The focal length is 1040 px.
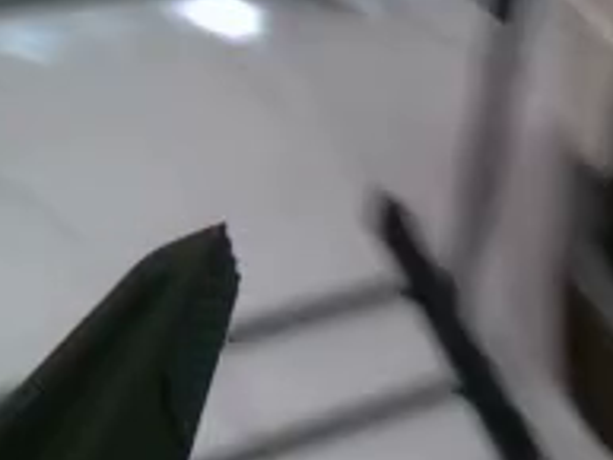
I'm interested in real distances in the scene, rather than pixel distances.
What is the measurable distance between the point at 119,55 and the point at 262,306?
17.75 inches

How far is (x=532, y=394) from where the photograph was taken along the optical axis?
1.075m

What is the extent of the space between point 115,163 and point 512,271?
48.5cm

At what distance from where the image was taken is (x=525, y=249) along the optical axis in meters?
1.210

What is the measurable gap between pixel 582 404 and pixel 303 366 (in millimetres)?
295

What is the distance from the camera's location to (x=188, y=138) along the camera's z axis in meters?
1.331

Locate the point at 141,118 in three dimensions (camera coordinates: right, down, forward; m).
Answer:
(-0.191, -0.135, 1.349)

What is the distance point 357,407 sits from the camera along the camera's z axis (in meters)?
1.065

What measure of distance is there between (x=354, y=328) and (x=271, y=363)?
0.320 ft

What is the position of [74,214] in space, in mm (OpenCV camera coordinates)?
(-248, -16, 1241)

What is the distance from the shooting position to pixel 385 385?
1.084 meters

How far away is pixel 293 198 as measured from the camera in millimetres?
1266

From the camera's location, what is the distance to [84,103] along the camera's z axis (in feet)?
4.480

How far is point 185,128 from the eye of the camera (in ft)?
4.408

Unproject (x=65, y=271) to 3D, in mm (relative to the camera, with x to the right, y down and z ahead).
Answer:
(-247, 46, 1185)

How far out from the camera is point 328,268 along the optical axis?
1.192 meters
